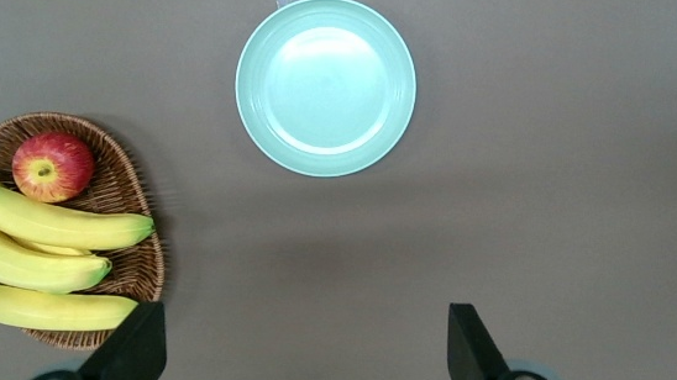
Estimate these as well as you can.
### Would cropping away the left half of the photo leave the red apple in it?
No.

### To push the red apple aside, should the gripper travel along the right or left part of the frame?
Left.

